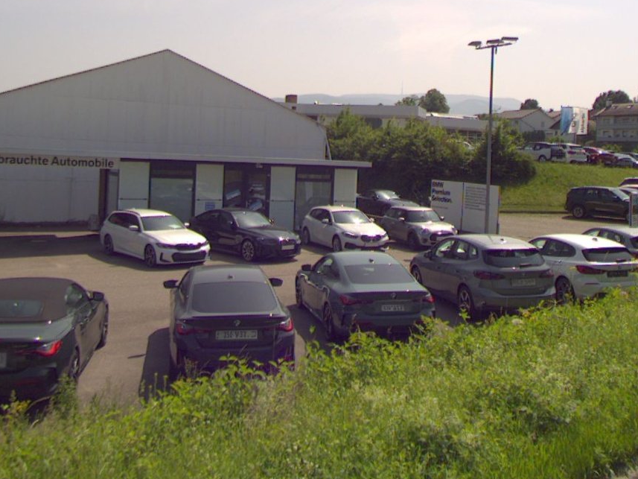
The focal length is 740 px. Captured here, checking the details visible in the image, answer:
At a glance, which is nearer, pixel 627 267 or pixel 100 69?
pixel 627 267

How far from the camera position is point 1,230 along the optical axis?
93.8ft

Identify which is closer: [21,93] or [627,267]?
[627,267]

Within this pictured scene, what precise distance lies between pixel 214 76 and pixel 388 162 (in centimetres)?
1777

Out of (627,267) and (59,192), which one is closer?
(627,267)

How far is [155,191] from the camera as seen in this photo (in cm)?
2697

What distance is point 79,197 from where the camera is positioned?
3200 centimetres

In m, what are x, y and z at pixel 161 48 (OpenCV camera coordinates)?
(-7.21, -8.34, 32.82)

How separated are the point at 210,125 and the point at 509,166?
20.5 m

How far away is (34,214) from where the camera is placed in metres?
31.2

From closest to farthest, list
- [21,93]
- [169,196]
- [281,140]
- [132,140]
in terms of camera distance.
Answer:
[169,196] < [21,93] < [132,140] < [281,140]

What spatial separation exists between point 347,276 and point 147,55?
74.8 feet

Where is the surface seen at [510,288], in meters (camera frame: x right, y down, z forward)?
(3.74, 0.90, 14.75)

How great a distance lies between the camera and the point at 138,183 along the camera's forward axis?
26.5 meters

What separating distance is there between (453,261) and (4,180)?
21.8m

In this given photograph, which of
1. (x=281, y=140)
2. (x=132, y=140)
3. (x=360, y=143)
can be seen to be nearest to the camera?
(x=132, y=140)

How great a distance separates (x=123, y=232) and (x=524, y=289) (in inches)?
513

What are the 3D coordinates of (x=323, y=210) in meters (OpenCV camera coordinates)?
(0.14, -1.01, 26.56)

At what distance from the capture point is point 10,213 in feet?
101

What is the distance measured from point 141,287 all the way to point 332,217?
9289mm

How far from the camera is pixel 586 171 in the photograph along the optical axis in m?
47.9

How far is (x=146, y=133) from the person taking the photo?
109ft

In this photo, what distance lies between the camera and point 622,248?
16.7 metres
